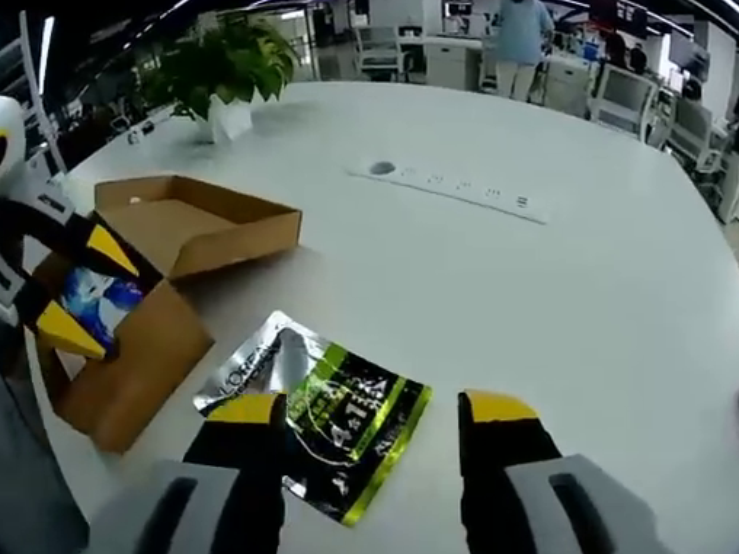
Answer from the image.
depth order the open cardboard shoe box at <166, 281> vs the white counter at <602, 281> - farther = The white counter
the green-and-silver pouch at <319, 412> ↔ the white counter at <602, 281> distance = 0.314 metres
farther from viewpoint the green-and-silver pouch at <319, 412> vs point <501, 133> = Point <501, 133>
